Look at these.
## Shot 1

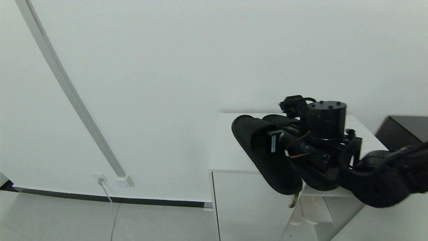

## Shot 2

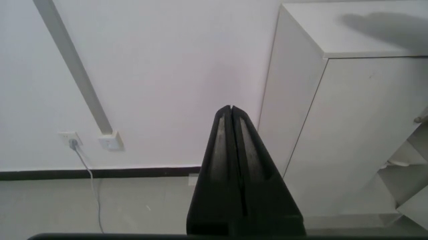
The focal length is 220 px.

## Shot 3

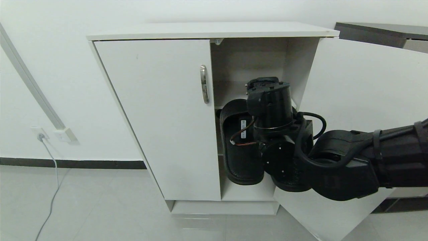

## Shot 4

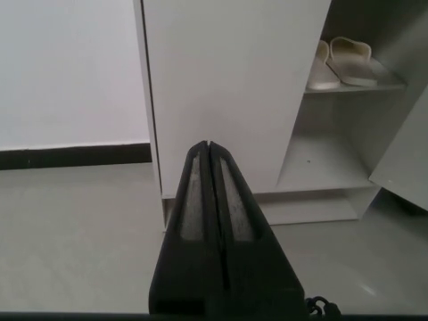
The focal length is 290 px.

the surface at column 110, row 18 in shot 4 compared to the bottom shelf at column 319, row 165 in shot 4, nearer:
surface at column 110, row 18 in shot 4
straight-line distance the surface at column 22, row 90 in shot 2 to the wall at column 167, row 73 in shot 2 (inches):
21
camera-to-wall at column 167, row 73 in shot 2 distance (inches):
29
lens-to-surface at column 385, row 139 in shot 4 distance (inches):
29
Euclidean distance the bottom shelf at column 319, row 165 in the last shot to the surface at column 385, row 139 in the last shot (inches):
6
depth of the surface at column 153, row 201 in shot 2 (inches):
42
